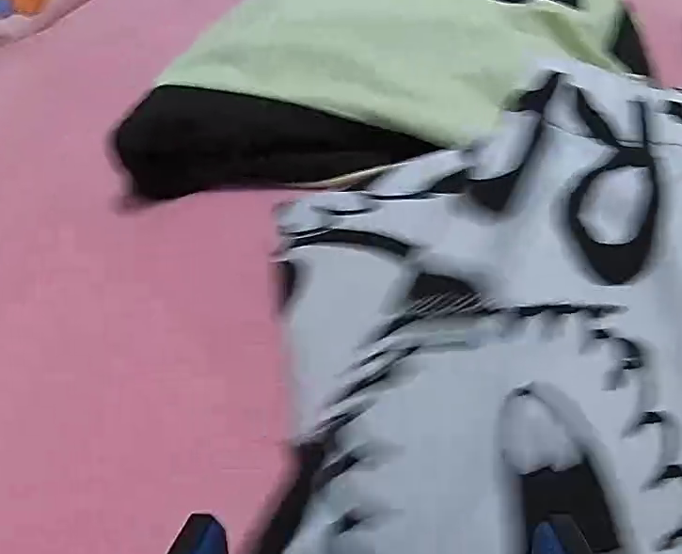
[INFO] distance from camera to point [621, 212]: 17.8 cm
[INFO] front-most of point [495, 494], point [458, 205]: point [495, 494]
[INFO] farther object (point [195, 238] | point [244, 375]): point [195, 238]
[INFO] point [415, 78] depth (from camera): 26.9 cm
